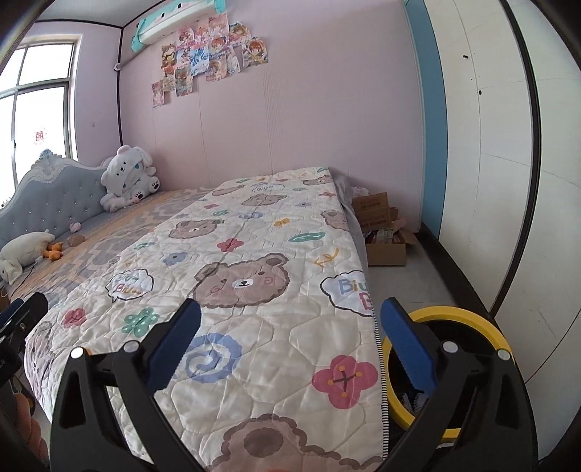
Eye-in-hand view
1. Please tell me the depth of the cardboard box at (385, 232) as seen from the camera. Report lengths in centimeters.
That's 160.3 cm.
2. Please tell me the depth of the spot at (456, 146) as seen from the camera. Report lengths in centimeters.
That's 93.2 cm.
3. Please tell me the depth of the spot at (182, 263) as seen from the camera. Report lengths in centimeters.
That's 58.3 cm.
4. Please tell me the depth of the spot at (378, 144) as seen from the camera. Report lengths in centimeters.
That's 149.2 cm.
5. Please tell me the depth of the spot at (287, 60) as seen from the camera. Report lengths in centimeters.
That's 133.0 cm.
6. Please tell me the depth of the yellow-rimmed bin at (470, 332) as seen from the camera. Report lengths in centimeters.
That's 31.2 cm.
